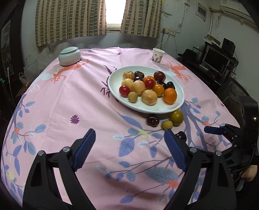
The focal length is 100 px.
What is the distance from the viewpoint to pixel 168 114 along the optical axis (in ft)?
0.88

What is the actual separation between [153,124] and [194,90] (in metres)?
0.29

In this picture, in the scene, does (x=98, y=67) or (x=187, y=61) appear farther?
(x=187, y=61)

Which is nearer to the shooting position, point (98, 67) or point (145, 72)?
point (145, 72)

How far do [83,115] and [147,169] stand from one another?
0.647 ft

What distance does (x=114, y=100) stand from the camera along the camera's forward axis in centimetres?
28.1

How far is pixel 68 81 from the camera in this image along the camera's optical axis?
0.33 m

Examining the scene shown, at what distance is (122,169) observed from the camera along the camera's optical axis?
6.09 inches

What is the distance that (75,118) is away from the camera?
0.23 metres

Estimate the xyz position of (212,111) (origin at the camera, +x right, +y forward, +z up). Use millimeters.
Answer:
(322, 289, -35)

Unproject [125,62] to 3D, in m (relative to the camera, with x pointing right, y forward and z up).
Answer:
(-0.021, 0.500, 0.212)

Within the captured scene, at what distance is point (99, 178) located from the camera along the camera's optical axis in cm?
13.3

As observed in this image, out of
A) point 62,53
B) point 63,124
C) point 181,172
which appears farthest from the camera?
point 62,53

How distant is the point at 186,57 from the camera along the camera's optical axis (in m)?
1.10

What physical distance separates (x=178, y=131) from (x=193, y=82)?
0.33 metres

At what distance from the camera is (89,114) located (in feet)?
0.79

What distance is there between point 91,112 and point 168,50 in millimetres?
1396
